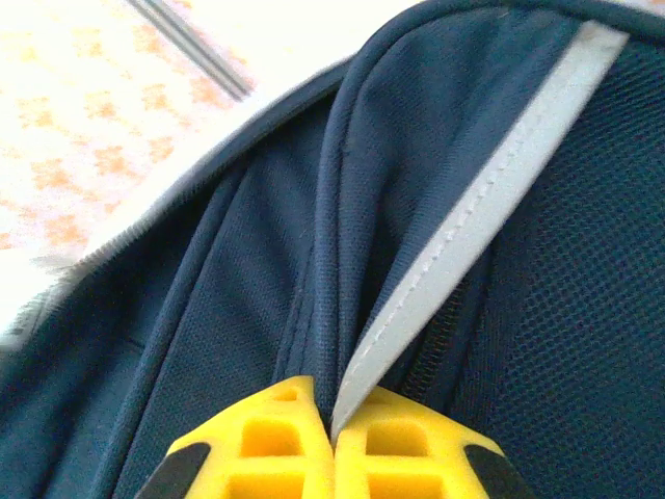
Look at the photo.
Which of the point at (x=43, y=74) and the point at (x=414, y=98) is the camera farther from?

point at (x=43, y=74)

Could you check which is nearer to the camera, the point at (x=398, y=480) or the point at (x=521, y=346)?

point at (x=398, y=480)

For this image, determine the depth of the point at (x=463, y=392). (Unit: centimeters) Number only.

9.4

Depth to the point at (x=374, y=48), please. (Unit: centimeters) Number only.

9.0

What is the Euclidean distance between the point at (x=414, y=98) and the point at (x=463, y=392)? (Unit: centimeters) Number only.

6.9

